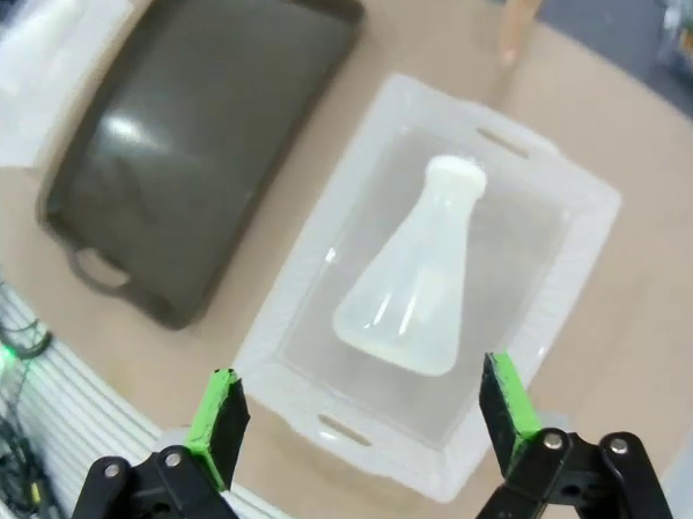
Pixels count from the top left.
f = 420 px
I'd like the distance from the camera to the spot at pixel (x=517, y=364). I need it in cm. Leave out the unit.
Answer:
31.2
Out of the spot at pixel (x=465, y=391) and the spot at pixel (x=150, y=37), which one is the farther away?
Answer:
spot at pixel (x=150, y=37)
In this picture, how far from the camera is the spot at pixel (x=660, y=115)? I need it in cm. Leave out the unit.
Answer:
34.1
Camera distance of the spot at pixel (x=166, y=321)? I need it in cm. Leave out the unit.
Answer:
39.7
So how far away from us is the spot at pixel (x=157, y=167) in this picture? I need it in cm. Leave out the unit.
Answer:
42.8
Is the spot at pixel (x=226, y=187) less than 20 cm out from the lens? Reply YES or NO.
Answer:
NO.
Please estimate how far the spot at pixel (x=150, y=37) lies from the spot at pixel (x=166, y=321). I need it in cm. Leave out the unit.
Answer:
35.6
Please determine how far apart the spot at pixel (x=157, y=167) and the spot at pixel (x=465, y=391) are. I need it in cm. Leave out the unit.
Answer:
40.0
